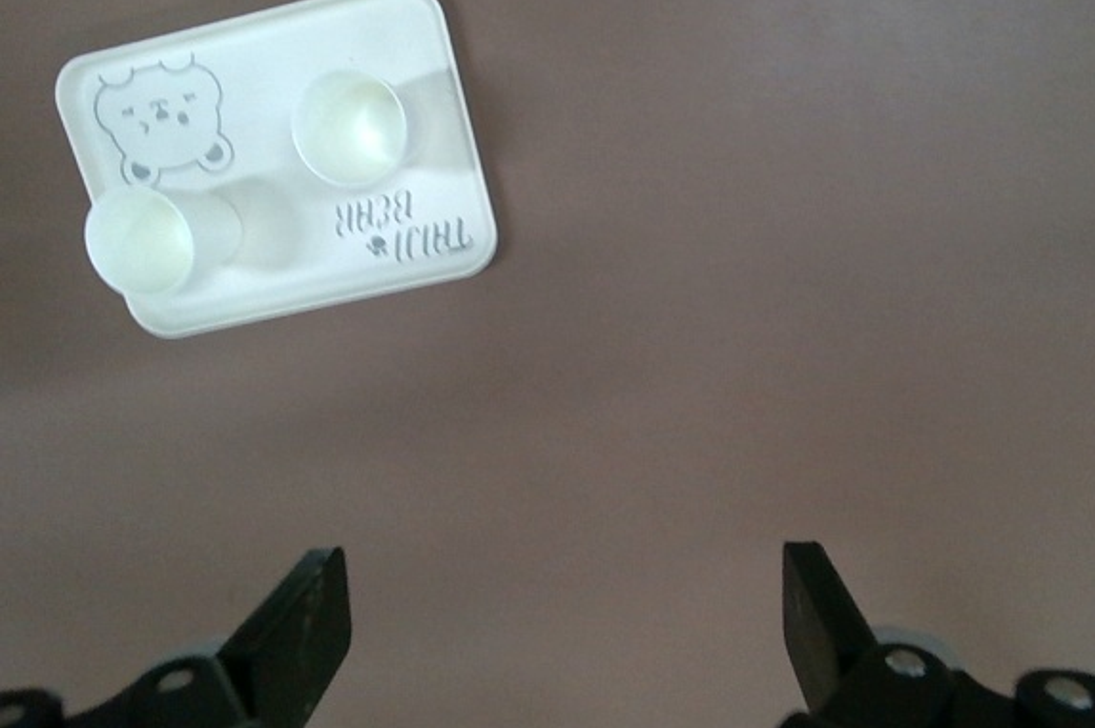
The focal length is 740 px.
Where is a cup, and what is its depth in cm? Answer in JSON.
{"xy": [149, 239], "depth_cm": 51.7}
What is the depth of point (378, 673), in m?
0.662
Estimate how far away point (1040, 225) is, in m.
0.545
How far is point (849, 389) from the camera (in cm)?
58.0
